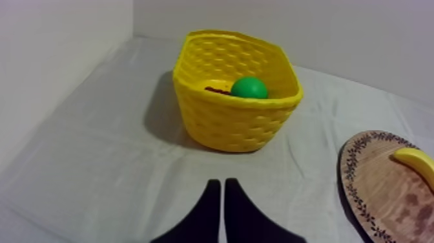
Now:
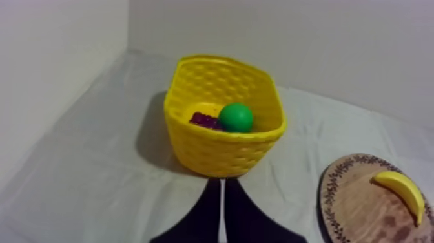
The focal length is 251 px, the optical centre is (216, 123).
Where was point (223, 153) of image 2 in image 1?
[238, 122]
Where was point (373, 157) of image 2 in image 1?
[390, 134]
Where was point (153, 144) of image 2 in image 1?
[162, 121]
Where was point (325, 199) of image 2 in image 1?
[346, 174]
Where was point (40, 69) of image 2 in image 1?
[44, 47]
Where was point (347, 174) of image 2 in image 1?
[365, 149]
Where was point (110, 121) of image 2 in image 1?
[116, 100]
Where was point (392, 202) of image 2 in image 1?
[413, 180]
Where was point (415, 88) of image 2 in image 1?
[428, 67]
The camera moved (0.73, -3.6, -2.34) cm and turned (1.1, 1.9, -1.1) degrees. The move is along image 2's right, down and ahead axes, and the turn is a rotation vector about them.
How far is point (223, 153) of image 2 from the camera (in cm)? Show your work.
Same point in image 1: (238, 122)
Lens distortion: small
Corrected for the turn = (238, 122) rotated by (-1.1, -1.9, 1.1) degrees = (230, 127)
Disparity in y = 127 - 153 = -26 px
Pixels from centre = 127 - 123 = 4 px
Depth = (focal length * move down - pixels from centre * move ahead) / disparity = (251 * (-3.6) - 4 * (-2.34)) / (-26) = (-903.6 - (-9.36)) / (-26) = -894.24 / (-26) = 34.4 cm
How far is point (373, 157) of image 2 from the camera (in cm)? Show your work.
Same point in image 1: (390, 134)
Lens distortion: too large to triangulate
Depth by eye ≈ 48.0 cm
